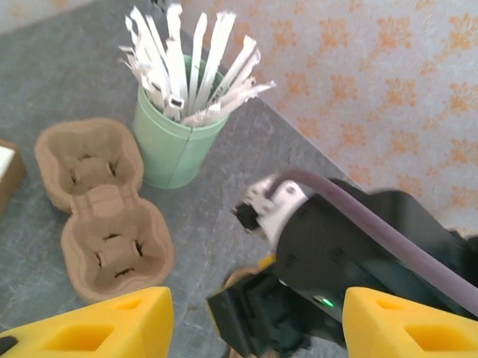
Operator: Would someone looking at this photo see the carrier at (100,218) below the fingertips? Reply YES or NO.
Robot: NO
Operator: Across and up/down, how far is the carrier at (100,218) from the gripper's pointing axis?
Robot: left by 17.1 centimetres / down by 13.2 centimetres
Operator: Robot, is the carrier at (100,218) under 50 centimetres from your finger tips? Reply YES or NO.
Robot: YES
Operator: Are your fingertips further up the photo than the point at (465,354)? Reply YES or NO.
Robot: YES
